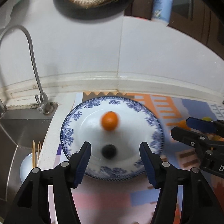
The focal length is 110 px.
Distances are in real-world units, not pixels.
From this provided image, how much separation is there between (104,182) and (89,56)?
1.031 ft

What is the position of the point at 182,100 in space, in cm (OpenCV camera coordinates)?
(26.5, -4.8, 33.6)

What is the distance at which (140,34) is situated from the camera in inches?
9.31

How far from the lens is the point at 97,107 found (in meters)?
0.266

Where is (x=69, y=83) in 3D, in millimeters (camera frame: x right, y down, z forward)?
(-138, -94, 317)

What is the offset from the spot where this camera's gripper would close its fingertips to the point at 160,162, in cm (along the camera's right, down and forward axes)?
(3.6, 0.0, -5.5)

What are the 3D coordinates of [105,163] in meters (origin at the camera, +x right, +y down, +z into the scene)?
(-0.011, 0.085, 0.161)

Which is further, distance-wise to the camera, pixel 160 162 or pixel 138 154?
pixel 138 154

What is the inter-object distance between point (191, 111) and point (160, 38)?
0.866ft

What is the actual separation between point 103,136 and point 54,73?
0.264 meters

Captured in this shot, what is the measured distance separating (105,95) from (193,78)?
0.372 m

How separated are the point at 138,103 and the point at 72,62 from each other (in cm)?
23.2

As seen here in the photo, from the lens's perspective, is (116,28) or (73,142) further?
(116,28)

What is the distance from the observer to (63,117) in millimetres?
248

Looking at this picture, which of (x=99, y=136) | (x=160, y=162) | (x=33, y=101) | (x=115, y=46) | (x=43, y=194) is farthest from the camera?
(x=33, y=101)

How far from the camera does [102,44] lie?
256mm

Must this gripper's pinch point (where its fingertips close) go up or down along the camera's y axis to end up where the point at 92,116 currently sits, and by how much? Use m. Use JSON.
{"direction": "up", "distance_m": 0.030}

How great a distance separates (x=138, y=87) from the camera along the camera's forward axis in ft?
1.122

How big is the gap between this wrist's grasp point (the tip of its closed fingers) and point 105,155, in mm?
50

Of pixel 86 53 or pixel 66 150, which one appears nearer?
pixel 66 150

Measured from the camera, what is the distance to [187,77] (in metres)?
0.328

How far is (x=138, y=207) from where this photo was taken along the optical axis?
110 millimetres

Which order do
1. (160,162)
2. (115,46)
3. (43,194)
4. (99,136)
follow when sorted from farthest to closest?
(115,46) > (99,136) > (160,162) > (43,194)

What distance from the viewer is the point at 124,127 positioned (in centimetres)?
22.7

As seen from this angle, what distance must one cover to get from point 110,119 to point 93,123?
0.055m

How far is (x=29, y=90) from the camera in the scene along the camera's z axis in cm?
30.8

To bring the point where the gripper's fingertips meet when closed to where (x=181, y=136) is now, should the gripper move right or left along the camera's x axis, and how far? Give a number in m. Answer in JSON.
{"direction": "right", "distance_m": 0.084}
